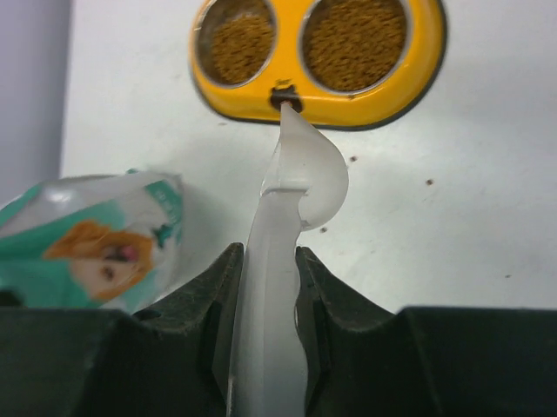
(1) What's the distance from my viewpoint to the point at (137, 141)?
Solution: From the lens, the point at (137, 141) is about 0.627 metres away.
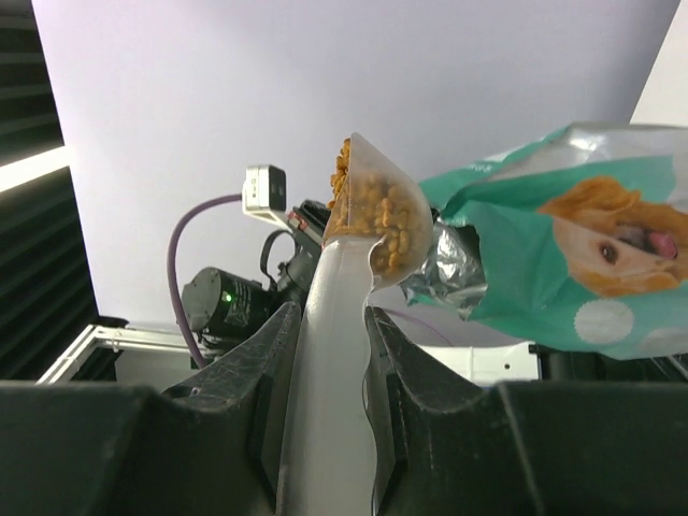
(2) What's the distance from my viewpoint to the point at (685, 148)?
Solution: From the lens, the point at (685, 148) is about 0.330 metres away.
